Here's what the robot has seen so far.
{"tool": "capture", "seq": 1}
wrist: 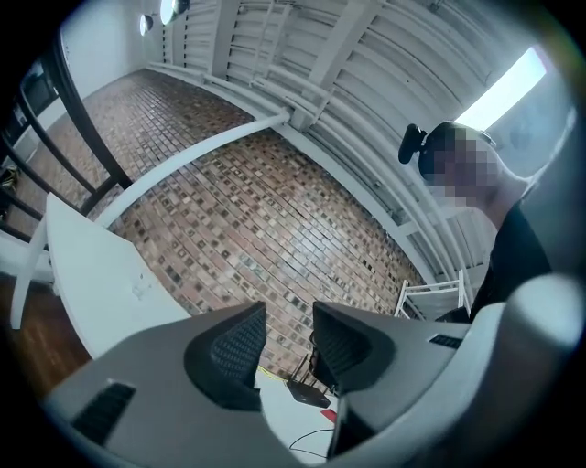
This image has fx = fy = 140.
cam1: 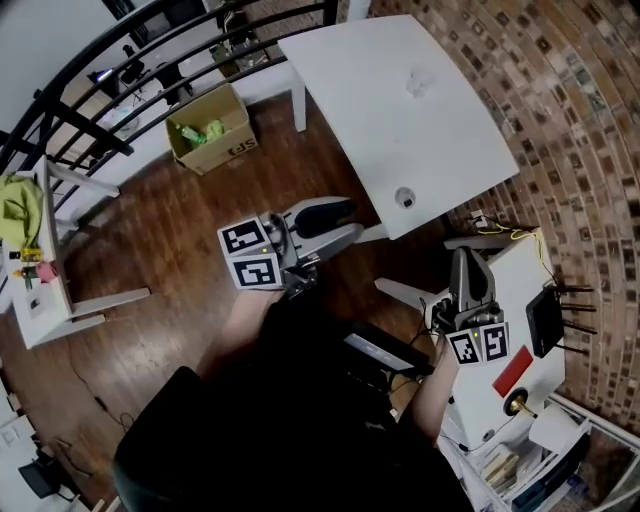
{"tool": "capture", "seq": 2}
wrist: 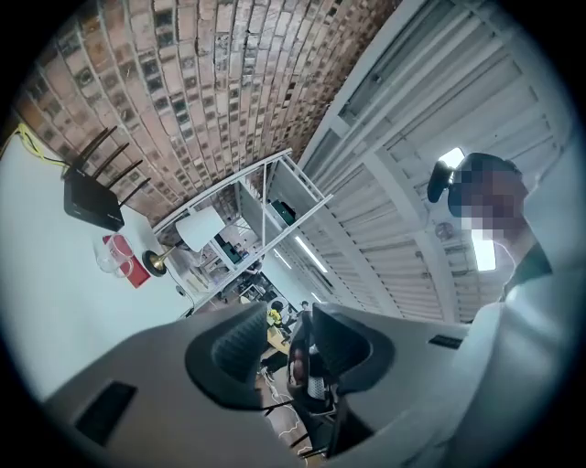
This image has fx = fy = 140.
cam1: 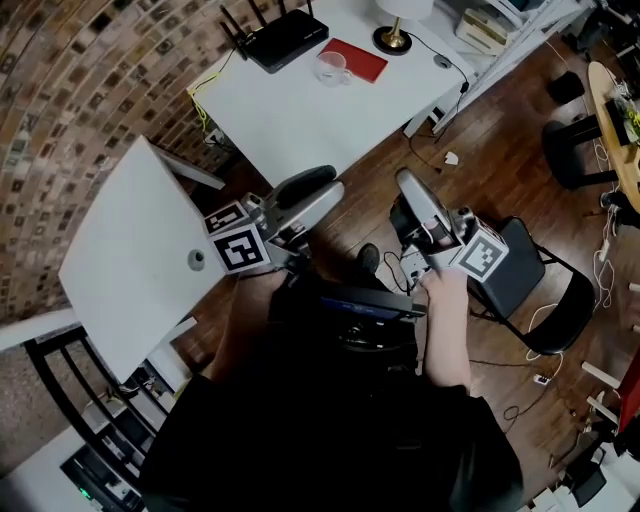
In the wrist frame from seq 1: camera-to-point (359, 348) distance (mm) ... 52
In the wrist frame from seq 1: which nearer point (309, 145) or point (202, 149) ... point (202, 149)
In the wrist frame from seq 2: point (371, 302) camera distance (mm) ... 3944
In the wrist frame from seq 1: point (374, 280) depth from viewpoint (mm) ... 1179
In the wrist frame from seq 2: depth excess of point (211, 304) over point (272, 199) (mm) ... 583
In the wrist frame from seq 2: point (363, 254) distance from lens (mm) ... 3120
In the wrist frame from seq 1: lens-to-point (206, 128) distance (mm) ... 1138
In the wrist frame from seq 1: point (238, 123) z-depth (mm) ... 1303
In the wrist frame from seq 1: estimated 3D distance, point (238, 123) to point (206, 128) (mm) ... 368
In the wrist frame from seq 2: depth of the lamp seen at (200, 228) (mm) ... 534
